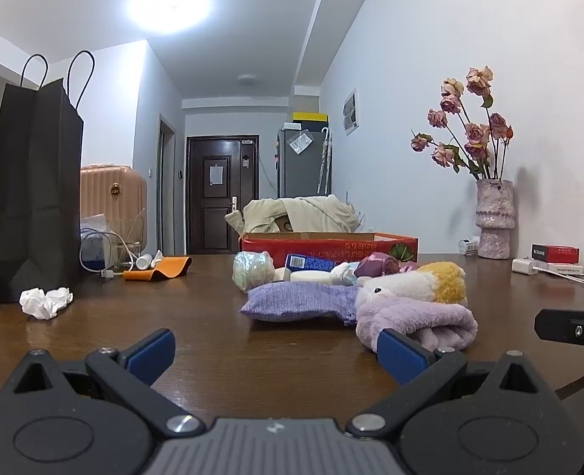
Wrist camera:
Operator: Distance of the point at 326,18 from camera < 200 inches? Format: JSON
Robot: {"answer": true}
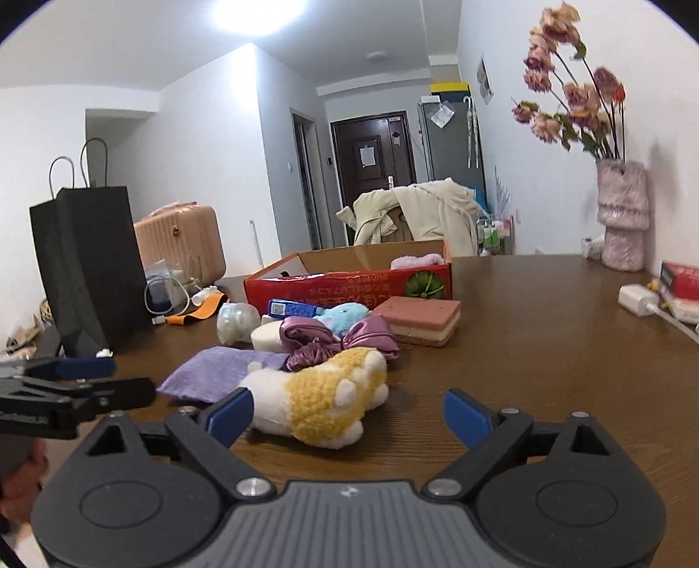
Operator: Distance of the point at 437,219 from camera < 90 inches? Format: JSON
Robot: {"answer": true}
